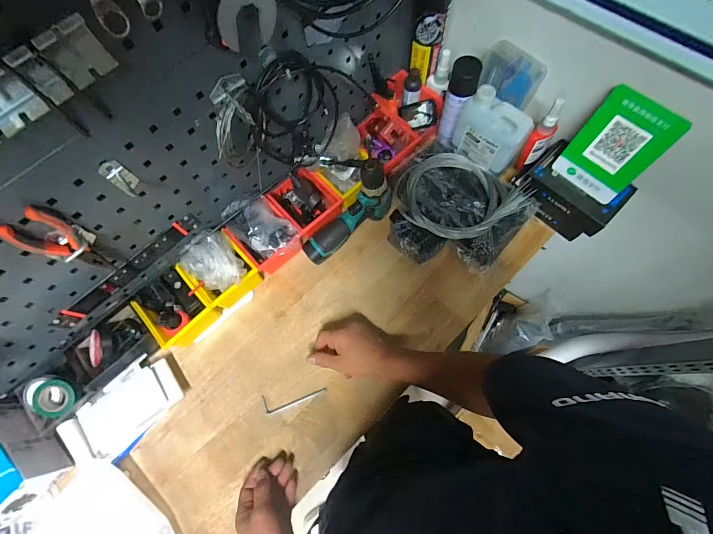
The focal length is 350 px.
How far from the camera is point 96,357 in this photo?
60.5 cm

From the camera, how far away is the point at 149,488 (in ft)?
1.925

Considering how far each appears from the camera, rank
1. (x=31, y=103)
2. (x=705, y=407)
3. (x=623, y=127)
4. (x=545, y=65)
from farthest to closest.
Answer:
(x=705, y=407) → (x=545, y=65) → (x=623, y=127) → (x=31, y=103)

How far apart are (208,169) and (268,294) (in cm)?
25.0

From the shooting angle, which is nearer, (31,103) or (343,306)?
(31,103)

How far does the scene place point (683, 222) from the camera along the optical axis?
2.215 feet

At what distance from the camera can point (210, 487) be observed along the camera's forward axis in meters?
0.582

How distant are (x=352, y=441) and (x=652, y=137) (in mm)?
668

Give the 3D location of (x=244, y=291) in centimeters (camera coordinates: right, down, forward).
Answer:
(-22.1, 4.9, 68.2)

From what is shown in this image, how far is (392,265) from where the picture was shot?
2.245 ft

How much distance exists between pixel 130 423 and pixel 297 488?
308 millimetres

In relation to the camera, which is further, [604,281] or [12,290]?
[604,281]

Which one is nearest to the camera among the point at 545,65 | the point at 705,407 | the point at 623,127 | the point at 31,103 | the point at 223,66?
the point at 31,103

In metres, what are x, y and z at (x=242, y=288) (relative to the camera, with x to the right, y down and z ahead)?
(-0.224, 0.043, 0.683)

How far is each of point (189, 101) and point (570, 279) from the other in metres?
0.979

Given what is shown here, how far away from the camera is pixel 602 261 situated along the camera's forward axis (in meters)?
0.865

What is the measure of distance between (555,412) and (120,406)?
0.669 metres

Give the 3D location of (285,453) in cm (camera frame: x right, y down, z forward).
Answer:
(-12.2, 31.9, 59.3)

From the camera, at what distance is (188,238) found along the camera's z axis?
635 mm

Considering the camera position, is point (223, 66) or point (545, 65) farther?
point (545, 65)

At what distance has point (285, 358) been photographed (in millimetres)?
643

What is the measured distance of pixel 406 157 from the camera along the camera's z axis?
27.66 inches

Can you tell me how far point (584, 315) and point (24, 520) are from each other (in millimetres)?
1251
